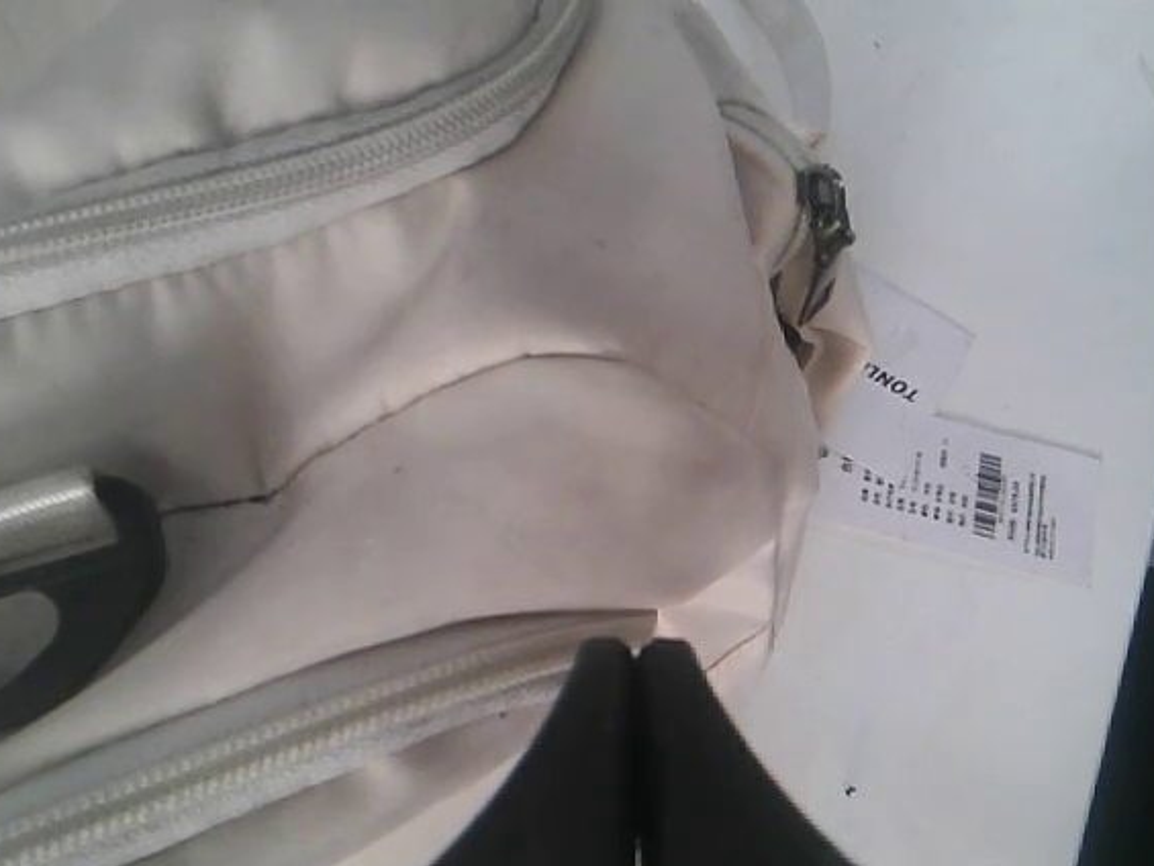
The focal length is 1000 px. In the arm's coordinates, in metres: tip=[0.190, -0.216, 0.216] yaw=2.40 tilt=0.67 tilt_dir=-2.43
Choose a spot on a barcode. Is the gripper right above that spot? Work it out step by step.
Barcode: at (987, 497)
Going straight down, the gripper lands at: (565, 744)
Error right in the picture ≈ 0.145 m
Error up in the picture ≈ 0.083 m
Picture right, in the arm's axes = (cos(yaw), sin(yaw)) = (cos(2.40), sin(2.40)) = (-0.737, 0.675)
Picture up, in the arm's axes = (-sin(yaw), cos(yaw)) = (-0.675, -0.737)
Move = error right × picture right + error up × picture up = 0.145 × (-0.737, 0.675) + 0.083 × (-0.675, -0.737) = (-0.163, 0.037) m
New position = tip + move = (0.190, -0.216) + (-0.163, 0.037) = (0.027, -0.179) m
Length of the move = √((-0.163)² + 0.037²) = 0.167 m
Lined up (within 0.02 m)? 0.167 ≥ 0.02, so no
